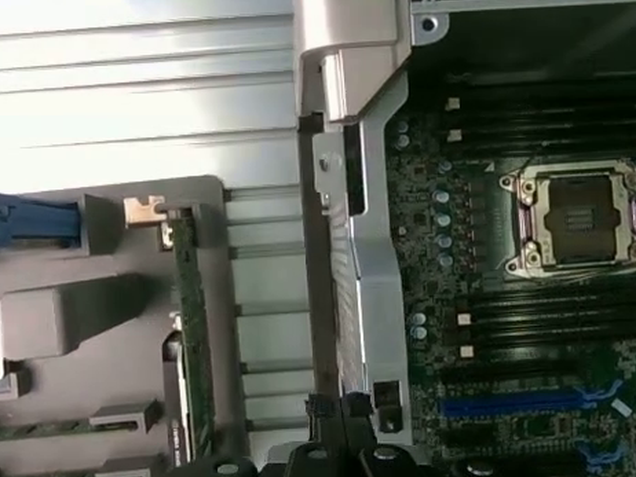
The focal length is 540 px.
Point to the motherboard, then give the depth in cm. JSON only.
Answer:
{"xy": [554, 308], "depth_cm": 35.9}

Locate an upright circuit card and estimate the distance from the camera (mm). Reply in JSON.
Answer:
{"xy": [190, 336], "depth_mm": 296}

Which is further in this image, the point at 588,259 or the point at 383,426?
the point at 588,259

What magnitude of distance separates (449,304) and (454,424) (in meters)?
0.079

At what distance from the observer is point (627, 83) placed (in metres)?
0.359

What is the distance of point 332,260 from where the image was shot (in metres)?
0.337

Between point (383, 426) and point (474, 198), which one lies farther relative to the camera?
point (474, 198)

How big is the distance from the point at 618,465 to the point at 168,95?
0.392m

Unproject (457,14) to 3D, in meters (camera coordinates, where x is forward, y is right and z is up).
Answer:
(0.213, 0.055, 0.089)

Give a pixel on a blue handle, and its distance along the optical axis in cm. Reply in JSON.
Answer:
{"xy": [3, 220], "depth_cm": 23.8}

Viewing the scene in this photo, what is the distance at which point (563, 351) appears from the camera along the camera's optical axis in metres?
0.360

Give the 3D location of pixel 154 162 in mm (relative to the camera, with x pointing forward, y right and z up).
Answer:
(368, -112, 52)

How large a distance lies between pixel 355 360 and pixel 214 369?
0.164m

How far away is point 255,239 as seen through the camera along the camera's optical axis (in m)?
0.372

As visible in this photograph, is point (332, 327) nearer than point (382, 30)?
No

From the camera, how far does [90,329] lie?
25.8cm

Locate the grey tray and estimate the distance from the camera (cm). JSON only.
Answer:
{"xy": [69, 264], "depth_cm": 35.7}

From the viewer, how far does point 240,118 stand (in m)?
0.371

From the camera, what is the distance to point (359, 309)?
206 millimetres

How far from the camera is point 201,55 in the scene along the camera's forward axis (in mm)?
370

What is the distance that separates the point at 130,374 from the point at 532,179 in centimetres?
29.5

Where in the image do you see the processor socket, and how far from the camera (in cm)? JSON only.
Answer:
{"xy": [583, 217], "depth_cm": 35.9}
